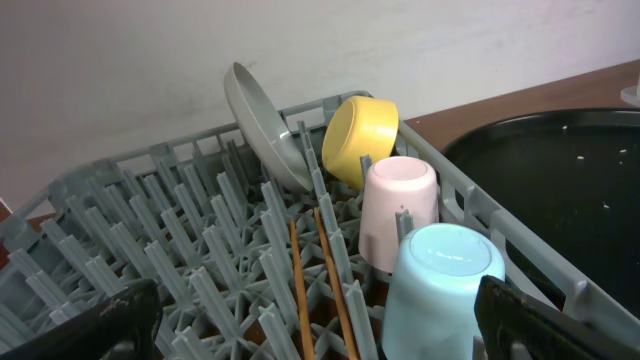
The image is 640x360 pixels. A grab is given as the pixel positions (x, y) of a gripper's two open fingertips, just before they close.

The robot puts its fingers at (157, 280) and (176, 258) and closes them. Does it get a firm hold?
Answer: Yes

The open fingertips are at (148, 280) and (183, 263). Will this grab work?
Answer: Yes

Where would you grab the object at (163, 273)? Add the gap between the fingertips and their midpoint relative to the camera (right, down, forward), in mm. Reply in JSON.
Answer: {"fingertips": [[153, 279], [178, 261]], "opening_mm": 25, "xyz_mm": [-142, 83, 298]}

